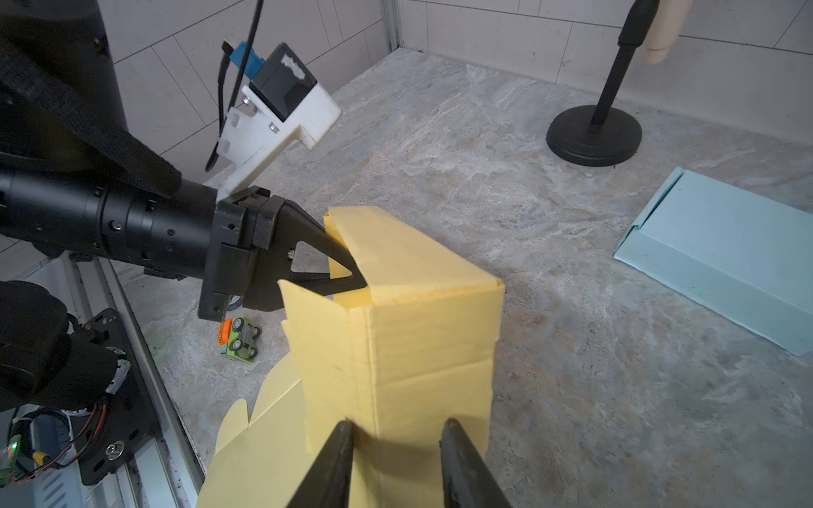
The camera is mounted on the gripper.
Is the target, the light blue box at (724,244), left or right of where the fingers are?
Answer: right
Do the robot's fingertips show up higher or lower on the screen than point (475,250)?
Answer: lower
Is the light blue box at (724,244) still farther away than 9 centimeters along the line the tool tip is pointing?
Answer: yep
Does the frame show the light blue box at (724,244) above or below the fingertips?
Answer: above
